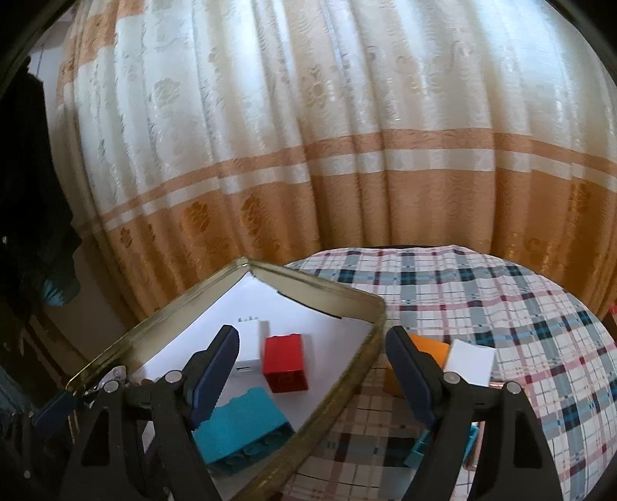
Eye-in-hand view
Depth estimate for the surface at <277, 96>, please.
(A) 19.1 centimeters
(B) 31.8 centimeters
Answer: (B) 31.8 centimeters
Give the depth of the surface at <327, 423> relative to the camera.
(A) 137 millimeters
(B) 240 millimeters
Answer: (A) 137 millimeters
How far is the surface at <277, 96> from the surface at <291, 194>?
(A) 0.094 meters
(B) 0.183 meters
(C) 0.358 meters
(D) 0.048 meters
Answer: (B) 0.183 meters
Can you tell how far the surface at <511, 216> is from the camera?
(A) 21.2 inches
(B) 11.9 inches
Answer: (B) 11.9 inches
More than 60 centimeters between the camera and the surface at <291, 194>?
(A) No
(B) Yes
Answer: (A) No
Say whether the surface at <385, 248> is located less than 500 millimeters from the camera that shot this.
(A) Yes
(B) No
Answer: (A) Yes
